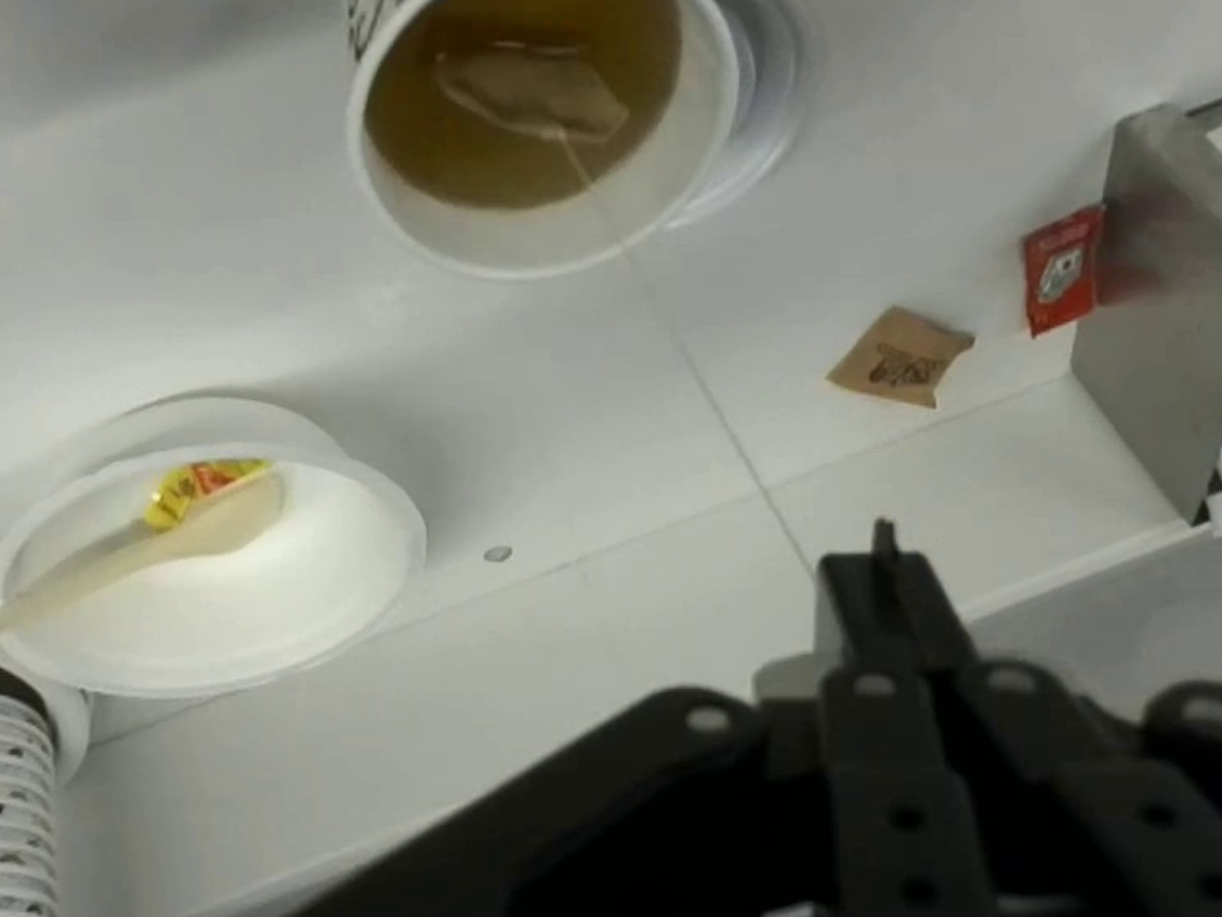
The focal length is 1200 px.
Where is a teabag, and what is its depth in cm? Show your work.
Pixel: (528, 87)
Edge pixels: (437, 83), (618, 99)
Size in pixels = sqrt((618 - 437)^2 + (99 - 83)^2) = 182 px
Real size ≈ 4.8 cm
Distance = focal length * real size / size in pixels = 1200 * 4.8 / 182 = 31.6 cm
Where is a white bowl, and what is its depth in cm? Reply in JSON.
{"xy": [207, 624], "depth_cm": 49.9}
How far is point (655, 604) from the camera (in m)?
0.605
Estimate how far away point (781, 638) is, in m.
0.590
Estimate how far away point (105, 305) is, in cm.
40.2
